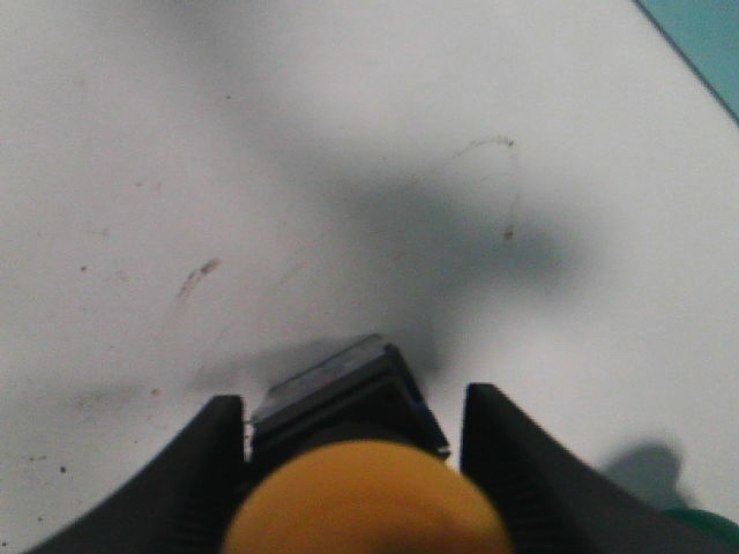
Query: What is the distance between the camera and the spot at column 589, row 172, in millimeters? Roughly is fine. Just the number.
Result: 141
Query: is the spot at column 649, row 23 closer than 70 mm to the camera
True or false?
Result: False
Query: Is it the case that the spot at column 291, row 25 lies farther from the camera than the spot at column 323, row 465? True or false?
Result: True
Query: distance from camera to the spot at column 426, row 366, in millimeters? Roughly is fine. Just the number.
Result: 141
Query: Looking at this photo, what's the depth of the spot at column 342, row 282, in millimeters? Roughly is fine. Just the number.
Result: 139
Query: camera to the spot at column 87, row 196 distance pls
Measure in millimeters. Roughly is fine. Just the number.
Result: 133
